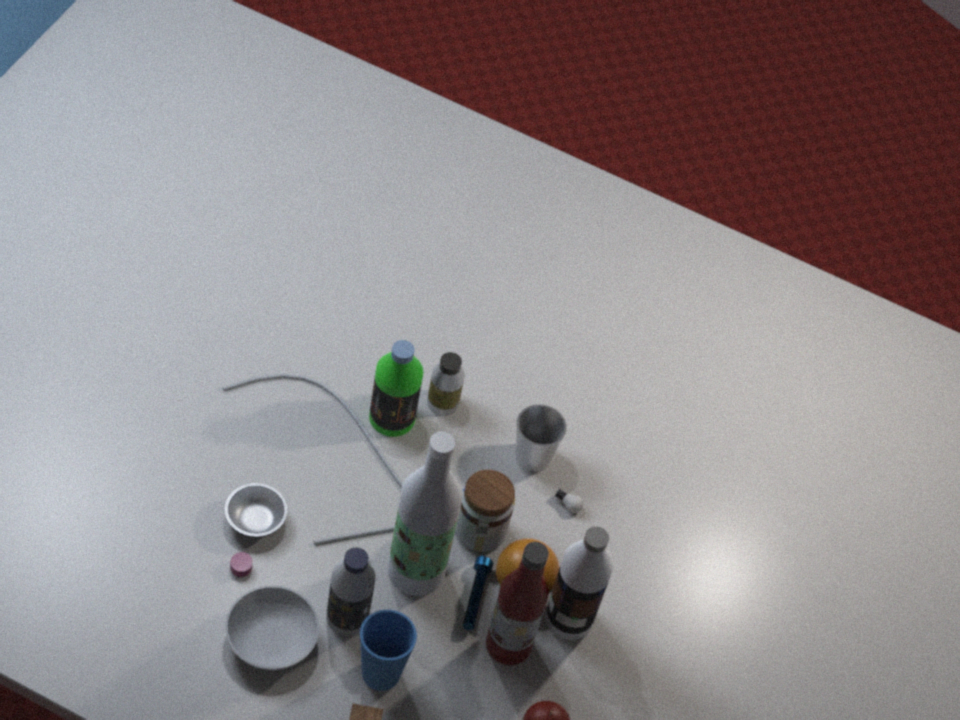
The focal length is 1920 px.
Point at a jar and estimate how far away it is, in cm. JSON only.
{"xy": [485, 510], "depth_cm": 245.0}
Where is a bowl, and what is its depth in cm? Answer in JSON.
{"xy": [272, 627], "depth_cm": 241.9}
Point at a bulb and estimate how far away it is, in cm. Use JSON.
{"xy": [570, 501], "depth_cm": 257.1}
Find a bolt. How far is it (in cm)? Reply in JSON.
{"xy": [477, 590], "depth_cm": 247.2}
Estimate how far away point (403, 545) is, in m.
2.398
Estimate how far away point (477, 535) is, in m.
2.493
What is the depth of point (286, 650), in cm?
240.3
